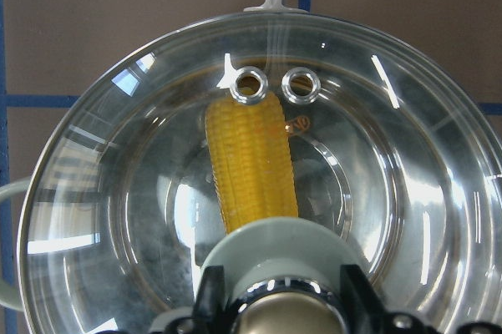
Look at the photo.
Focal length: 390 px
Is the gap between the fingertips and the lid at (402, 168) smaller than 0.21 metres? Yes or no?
yes

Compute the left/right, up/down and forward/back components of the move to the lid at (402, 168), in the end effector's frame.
right: 0.083 metres, then up: 0.035 metres, then forward: 0.089 metres

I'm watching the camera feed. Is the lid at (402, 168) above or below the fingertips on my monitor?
above

